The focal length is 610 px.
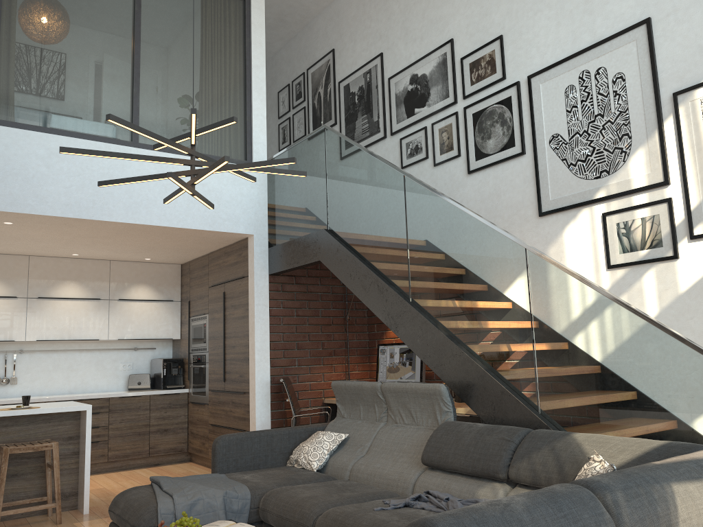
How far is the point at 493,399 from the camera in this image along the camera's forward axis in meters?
3.61

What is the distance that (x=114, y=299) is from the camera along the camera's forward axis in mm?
7213

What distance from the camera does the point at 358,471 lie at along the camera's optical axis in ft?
12.9

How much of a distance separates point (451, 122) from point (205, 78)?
2.46 meters

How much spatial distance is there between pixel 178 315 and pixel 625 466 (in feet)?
19.8

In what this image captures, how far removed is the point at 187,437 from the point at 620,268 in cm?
524

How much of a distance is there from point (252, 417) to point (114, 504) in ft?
7.39

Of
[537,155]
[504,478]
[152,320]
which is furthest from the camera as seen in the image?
[152,320]

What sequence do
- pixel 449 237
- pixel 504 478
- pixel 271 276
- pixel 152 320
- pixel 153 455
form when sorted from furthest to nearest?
pixel 152 320
pixel 153 455
pixel 271 276
pixel 449 237
pixel 504 478

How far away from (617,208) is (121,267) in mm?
5539

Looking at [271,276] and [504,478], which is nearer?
[504,478]

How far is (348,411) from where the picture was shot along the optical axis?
4.64m

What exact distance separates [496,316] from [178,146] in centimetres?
207

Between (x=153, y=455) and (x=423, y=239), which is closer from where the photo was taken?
(x=423, y=239)

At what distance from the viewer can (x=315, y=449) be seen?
427 centimetres

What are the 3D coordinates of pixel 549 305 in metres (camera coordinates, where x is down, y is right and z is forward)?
(0.23, 1.10, 3.38)

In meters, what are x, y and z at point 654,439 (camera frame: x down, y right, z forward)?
(0.82, 1.42, 2.85)

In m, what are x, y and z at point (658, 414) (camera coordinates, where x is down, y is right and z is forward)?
(0.70, 1.43, 2.84)

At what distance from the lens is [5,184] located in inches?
191

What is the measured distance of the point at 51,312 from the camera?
22.3 ft

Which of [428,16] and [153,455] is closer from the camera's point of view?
[428,16]

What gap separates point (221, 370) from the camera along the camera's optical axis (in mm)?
6520

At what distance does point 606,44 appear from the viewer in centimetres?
446
